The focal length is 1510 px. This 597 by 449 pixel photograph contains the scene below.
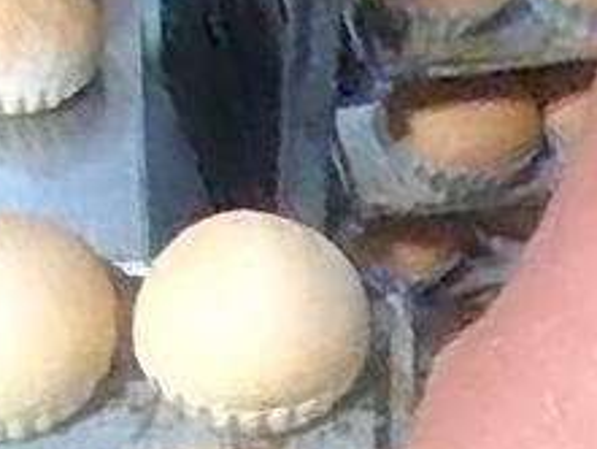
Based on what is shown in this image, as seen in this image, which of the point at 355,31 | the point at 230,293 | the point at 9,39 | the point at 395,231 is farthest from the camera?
the point at 395,231

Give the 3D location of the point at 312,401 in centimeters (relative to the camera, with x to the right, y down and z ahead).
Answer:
(0.5, 6.5, 56.3)

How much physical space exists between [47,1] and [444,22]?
233 millimetres

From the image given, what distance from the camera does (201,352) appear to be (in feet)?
1.815

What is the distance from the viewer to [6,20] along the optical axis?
709 mm

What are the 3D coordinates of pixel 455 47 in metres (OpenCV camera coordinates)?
(0.087, -0.099, 0.852)

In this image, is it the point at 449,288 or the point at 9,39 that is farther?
the point at 449,288

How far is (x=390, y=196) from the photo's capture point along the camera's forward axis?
2.946ft

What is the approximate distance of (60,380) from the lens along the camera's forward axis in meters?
0.563

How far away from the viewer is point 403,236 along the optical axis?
95.6 cm

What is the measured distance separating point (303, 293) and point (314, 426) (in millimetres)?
49

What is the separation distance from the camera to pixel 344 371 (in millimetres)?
565

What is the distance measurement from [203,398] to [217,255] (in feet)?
0.185

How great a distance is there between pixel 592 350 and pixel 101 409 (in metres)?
0.341

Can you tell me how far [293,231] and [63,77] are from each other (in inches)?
7.33

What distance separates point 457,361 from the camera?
0.295m

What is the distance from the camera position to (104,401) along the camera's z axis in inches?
23.12

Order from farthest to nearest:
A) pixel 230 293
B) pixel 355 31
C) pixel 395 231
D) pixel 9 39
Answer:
pixel 395 231
pixel 355 31
pixel 9 39
pixel 230 293

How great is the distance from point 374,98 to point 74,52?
0.630ft

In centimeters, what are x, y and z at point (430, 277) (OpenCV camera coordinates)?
(8.5, 3.4, 99.4)

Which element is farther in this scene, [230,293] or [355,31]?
[355,31]

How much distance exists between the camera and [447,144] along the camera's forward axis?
0.893 meters
